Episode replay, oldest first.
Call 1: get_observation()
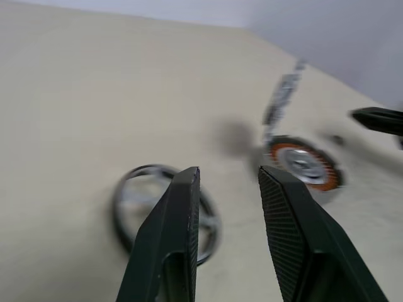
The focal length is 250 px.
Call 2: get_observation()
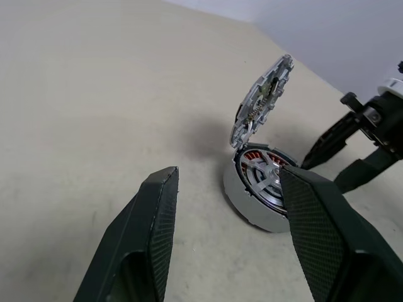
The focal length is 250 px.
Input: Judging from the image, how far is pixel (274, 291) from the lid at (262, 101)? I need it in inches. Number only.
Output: 6.2
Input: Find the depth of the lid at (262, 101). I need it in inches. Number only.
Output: 8.9
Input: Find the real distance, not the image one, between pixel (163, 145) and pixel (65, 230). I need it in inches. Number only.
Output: 4.9
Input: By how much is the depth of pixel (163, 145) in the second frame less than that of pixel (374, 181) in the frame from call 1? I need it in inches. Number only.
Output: 2.4
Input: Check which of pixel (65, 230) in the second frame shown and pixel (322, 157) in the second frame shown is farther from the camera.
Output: pixel (322, 157) in the second frame shown
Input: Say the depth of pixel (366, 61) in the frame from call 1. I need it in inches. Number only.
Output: 35.5
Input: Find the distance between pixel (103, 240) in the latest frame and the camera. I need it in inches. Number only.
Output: 2.5
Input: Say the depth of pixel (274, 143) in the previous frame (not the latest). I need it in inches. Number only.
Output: 11.1
